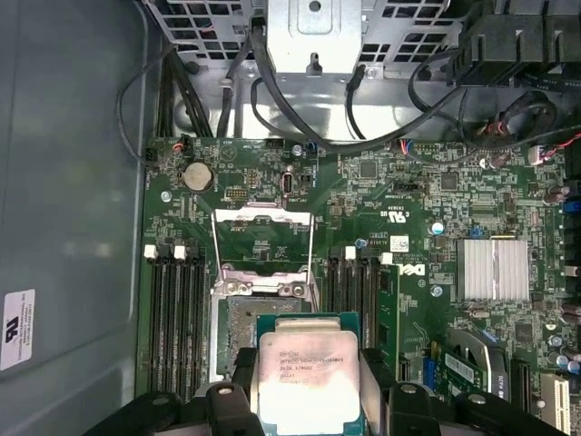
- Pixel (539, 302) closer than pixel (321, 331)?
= no
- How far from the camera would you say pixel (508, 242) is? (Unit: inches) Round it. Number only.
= 10
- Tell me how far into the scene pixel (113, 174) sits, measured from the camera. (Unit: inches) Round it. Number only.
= 9
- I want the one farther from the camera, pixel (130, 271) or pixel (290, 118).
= pixel (130, 271)
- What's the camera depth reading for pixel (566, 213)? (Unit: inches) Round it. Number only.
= 10
